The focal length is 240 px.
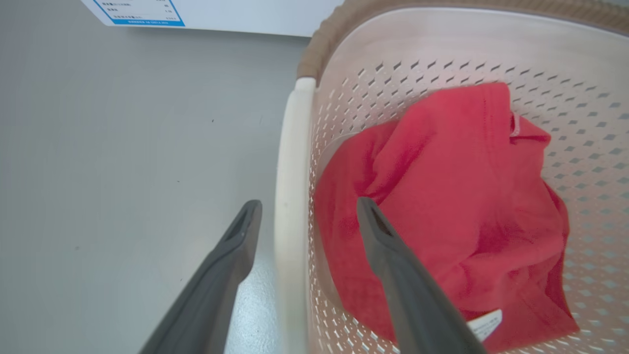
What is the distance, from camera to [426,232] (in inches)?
6.02

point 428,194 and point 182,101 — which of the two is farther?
point 182,101

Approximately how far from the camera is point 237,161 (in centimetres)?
20.9

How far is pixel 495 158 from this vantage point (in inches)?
6.24

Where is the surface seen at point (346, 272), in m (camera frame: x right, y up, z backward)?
(0.025, -0.063, -0.177)

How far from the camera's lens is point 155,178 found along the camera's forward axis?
8.23 inches

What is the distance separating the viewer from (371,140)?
19.1 cm

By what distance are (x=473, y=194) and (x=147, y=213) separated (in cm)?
25.0

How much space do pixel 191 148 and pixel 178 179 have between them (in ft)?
0.095

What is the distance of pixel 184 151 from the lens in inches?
8.36

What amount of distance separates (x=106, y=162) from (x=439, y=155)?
265mm

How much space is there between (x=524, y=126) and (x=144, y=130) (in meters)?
0.307

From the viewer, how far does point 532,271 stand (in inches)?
6.86

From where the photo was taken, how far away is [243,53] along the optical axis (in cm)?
21.8

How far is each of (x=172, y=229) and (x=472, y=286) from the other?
224mm

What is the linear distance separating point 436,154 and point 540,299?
144 millimetres

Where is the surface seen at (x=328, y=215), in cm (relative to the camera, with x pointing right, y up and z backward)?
(1.2, -2.2, -18.7)

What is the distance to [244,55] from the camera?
21.8 cm

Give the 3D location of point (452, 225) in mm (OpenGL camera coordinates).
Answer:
(87, -24, -150)
